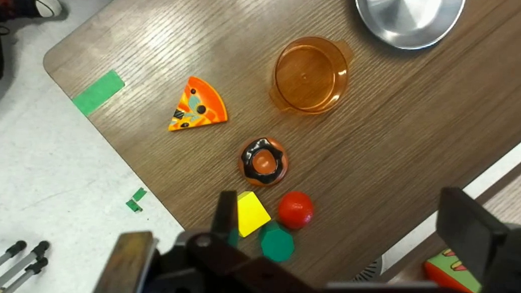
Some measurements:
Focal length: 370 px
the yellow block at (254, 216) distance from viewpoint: 17.0 inches
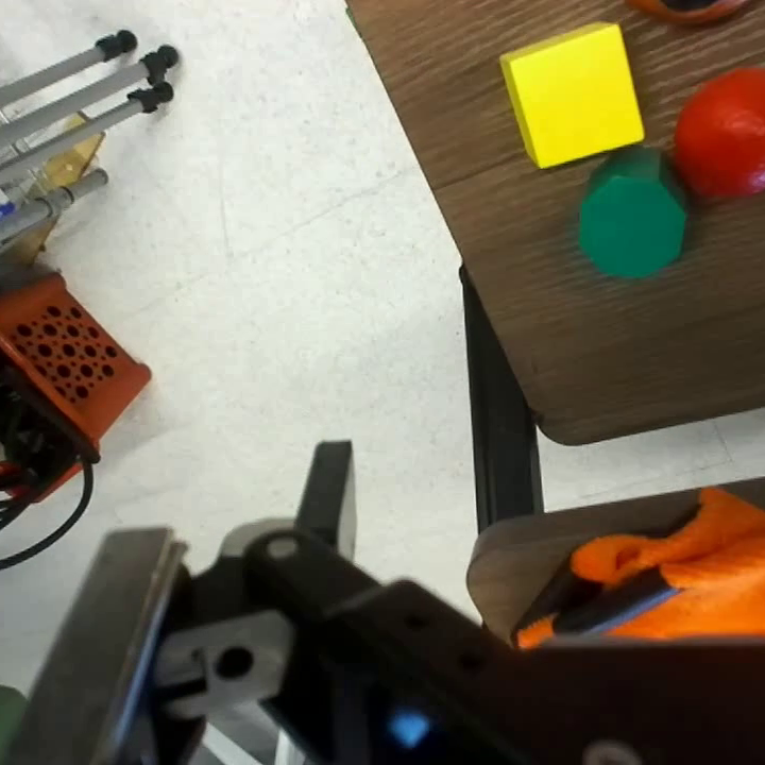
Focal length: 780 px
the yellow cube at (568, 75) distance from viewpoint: 10.7 inches
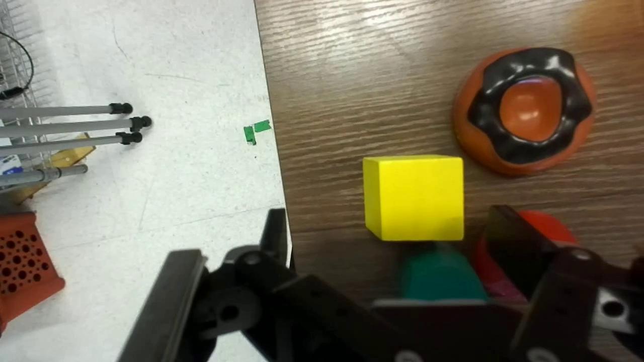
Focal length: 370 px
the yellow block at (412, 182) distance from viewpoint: 7.0 inches
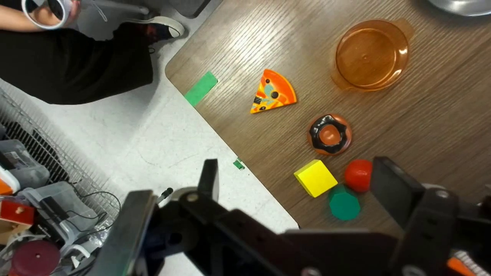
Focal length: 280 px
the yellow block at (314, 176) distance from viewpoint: 15.6 inches
